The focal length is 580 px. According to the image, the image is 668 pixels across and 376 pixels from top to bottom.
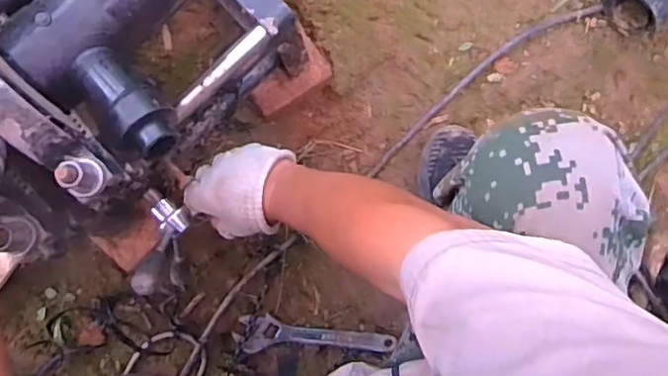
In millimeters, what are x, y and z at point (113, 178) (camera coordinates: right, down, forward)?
(-199, -8, 518)

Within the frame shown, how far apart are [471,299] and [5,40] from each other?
0.467 m

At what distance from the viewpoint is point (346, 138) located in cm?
86.3

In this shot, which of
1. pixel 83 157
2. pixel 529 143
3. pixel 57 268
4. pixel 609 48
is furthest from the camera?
pixel 609 48

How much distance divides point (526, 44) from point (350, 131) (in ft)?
0.963

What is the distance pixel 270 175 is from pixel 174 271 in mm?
204

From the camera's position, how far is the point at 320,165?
2.821 ft

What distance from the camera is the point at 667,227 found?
94.4 cm

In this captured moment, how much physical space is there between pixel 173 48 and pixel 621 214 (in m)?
0.627

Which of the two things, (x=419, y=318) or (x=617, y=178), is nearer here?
(x=419, y=318)

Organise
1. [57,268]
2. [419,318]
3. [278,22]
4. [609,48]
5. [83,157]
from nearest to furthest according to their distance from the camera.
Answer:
[419,318] → [83,157] → [278,22] → [57,268] → [609,48]

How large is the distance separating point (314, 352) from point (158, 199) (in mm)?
360

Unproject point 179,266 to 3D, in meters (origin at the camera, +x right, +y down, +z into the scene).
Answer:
(-0.193, 0.098, 0.720)

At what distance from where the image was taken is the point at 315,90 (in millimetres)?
851

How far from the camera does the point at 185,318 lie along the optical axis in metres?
0.811

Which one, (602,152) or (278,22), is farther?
(278,22)

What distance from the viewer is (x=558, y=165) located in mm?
392

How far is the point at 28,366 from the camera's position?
78.8 cm

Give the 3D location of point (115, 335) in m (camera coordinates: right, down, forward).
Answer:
(-0.308, 0.208, 0.810)

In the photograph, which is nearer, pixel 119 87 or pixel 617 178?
pixel 617 178

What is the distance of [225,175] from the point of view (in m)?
0.630

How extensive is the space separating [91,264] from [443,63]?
0.590 m

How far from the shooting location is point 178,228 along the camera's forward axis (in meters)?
0.645
